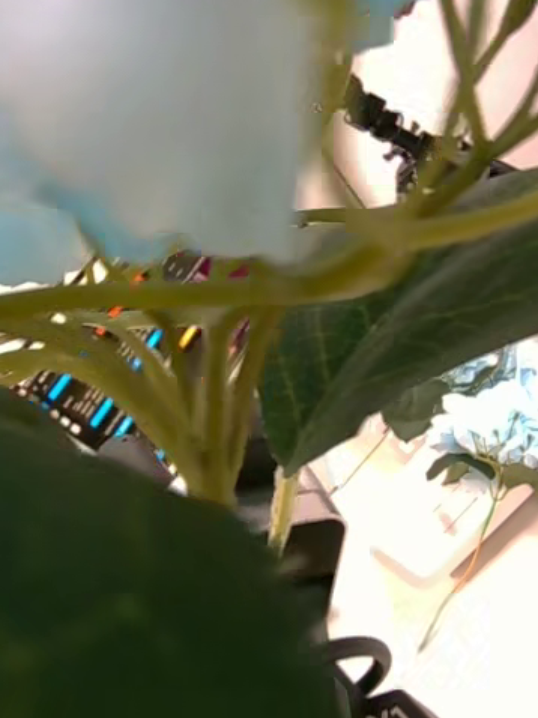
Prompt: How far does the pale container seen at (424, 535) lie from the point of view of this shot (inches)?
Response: 29.8 inches

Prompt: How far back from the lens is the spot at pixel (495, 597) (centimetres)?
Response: 61.5 centimetres

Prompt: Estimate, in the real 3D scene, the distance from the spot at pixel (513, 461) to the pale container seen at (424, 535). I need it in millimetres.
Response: 200 millimetres

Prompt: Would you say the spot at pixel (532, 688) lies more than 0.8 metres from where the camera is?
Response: no

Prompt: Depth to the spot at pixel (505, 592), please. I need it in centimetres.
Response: 60.6 centimetres

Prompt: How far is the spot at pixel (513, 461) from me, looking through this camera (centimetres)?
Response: 60.9 centimetres

